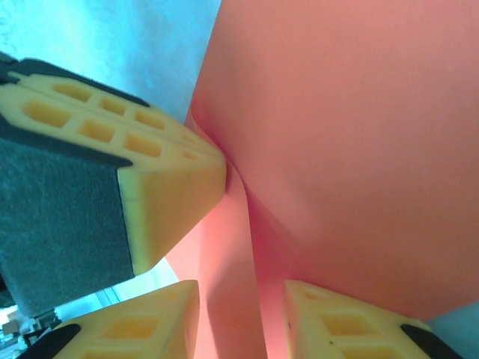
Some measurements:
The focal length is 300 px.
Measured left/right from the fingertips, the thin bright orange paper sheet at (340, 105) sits 2.3 centimetres to the right.
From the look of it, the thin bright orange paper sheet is 7.0 centimetres from the camera.
